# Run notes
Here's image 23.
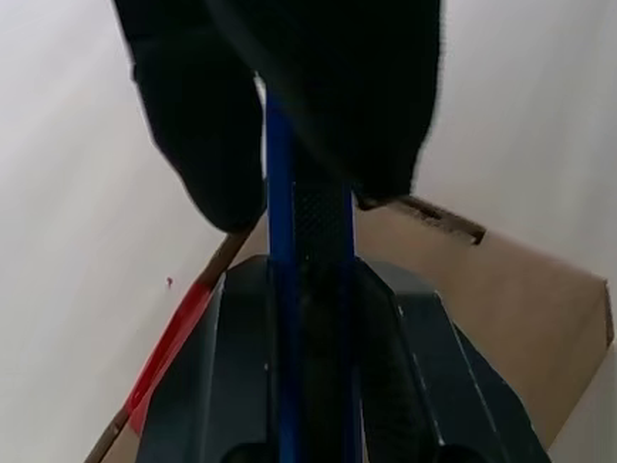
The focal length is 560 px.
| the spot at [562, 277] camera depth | 13 cm |
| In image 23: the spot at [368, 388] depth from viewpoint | 8 cm |
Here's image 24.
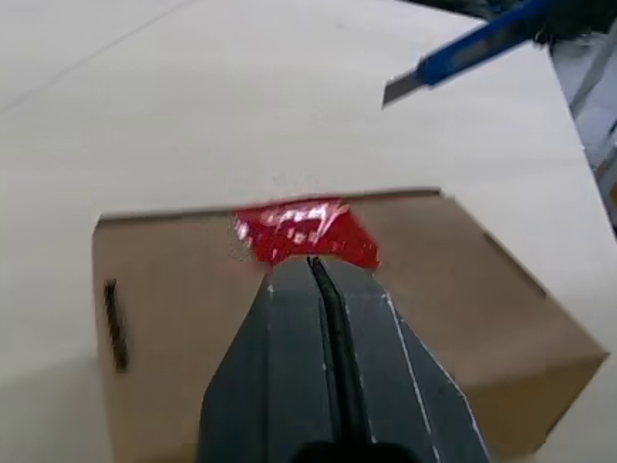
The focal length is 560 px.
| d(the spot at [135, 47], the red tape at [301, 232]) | 32 cm |
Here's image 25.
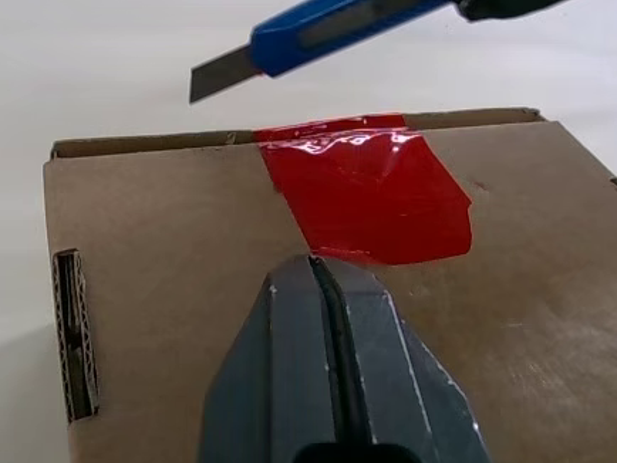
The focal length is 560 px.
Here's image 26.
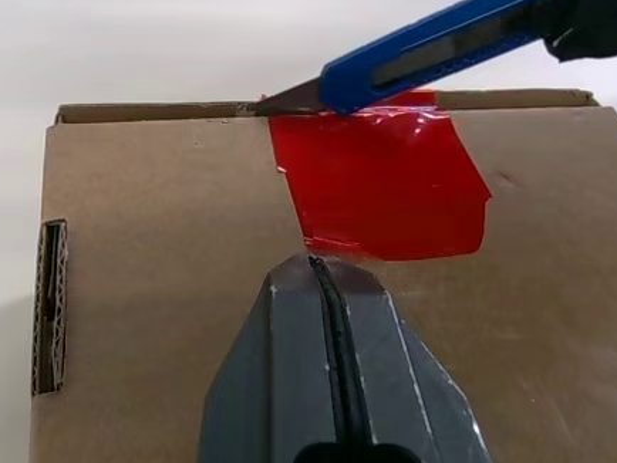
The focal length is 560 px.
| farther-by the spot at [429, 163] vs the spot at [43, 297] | 4 cm |
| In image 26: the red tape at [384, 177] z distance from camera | 13 cm |
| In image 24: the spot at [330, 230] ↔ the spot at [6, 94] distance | 27 cm |
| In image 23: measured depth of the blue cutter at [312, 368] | 9 cm |
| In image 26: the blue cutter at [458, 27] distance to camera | 13 cm |
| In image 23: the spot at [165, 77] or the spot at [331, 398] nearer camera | The spot at [331, 398] |
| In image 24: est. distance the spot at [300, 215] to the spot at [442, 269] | 5 cm |
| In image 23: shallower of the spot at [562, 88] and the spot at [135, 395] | The spot at [135, 395] |
